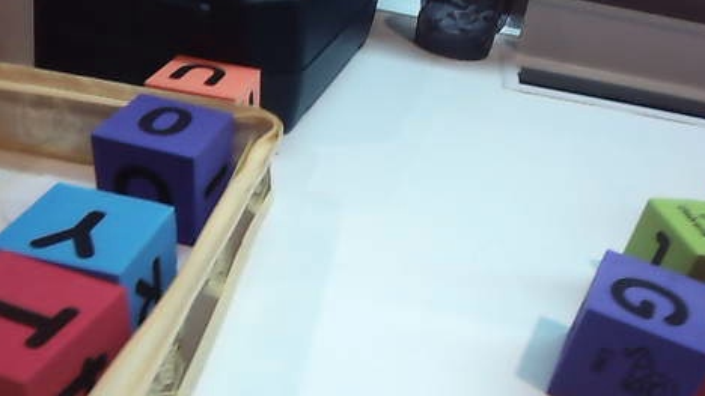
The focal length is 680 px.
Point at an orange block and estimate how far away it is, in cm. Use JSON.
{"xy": [187, 74], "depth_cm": 38.4}
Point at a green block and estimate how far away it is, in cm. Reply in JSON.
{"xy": [692, 238], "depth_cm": 32.2}
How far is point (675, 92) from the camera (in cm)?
64.2
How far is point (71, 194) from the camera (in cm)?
27.5
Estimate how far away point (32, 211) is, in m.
0.262
